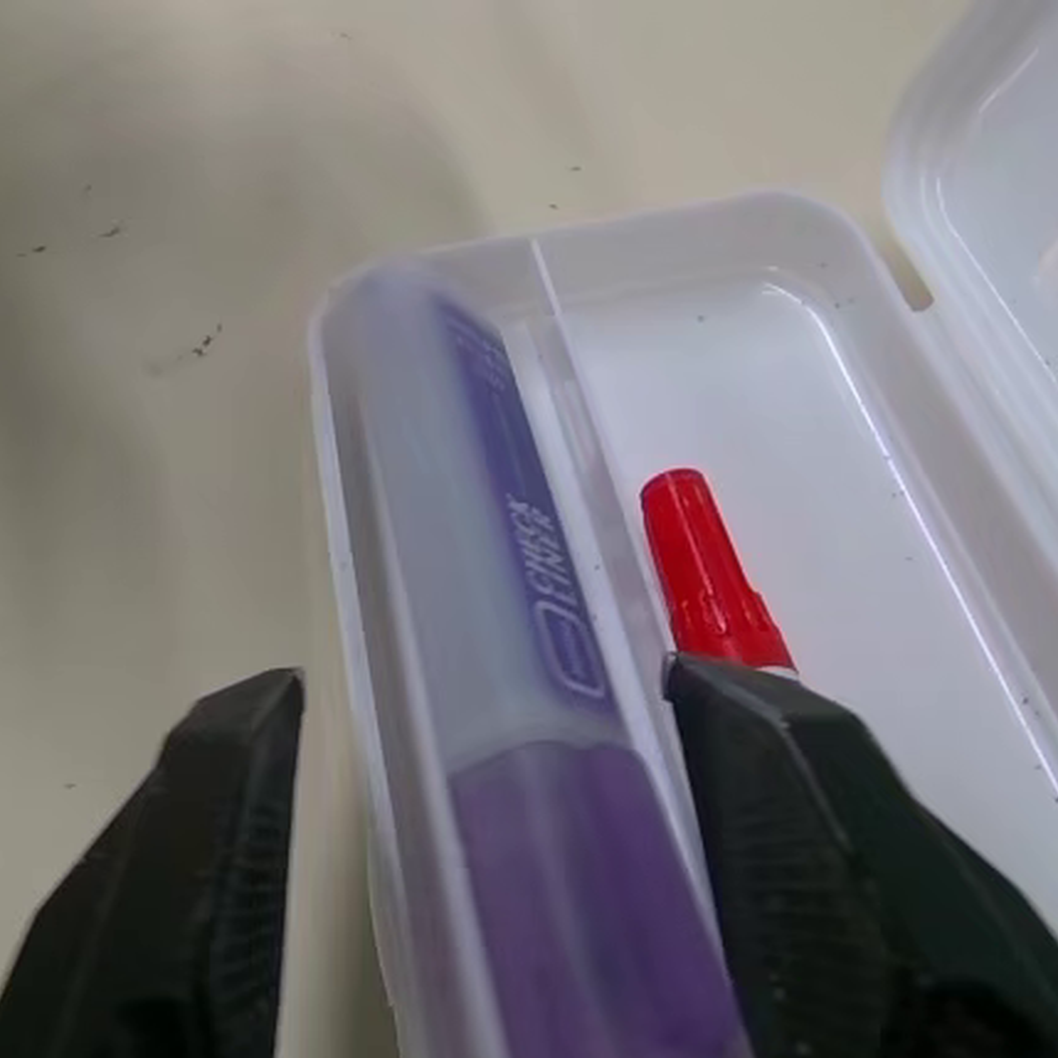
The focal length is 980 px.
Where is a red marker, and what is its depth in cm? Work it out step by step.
Location: (706, 573)
Endpoints: (665, 602), (741, 565)
Span in pixels = √((741 − 665)² + (602 − 565)²) = 85 px
Physical span ≈ 1.1 cm
Depth = focal length × physical span / span in pixels = 980 × 1.1 / 85 = 12.7 cm
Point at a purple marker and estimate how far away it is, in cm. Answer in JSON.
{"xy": [482, 543], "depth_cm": 12.5}
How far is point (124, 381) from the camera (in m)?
0.17
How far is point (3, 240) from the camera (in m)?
0.18
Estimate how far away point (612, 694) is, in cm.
12.2
